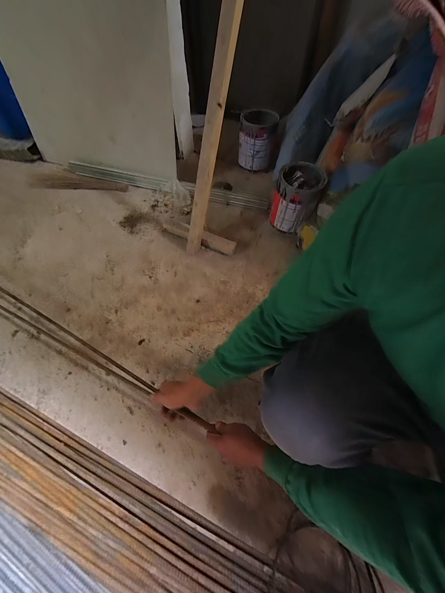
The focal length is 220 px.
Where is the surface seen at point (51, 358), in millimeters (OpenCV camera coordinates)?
(-502, 182, 661)

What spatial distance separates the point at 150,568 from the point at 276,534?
265 mm

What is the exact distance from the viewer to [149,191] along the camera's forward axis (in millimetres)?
1014

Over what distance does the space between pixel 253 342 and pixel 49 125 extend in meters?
1.336

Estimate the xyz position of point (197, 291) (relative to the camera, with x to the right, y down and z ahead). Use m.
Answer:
(-0.085, -0.019, 0.779)

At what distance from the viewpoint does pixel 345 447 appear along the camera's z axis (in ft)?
0.895

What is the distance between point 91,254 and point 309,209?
0.827m

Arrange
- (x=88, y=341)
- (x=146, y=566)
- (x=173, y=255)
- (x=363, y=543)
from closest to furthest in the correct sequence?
(x=363, y=543) < (x=146, y=566) < (x=88, y=341) < (x=173, y=255)

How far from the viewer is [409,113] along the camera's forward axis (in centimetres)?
54.9

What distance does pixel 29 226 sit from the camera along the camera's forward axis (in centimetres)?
91.2

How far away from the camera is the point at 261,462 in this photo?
424 mm

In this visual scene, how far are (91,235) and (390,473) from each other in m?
1.071

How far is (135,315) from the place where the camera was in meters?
0.731

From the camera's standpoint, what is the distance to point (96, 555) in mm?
441

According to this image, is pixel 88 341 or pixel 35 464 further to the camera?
pixel 88 341

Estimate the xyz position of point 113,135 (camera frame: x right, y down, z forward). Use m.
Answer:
(-0.509, -0.758, 1.062)

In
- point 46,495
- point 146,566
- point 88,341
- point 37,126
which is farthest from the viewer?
point 37,126

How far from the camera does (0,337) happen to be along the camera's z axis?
2.251 ft

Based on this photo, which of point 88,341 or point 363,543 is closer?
point 363,543

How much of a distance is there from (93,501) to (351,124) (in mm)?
1295

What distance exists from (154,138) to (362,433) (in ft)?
4.171

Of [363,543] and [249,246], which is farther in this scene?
[249,246]

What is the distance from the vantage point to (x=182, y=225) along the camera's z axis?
0.875 meters
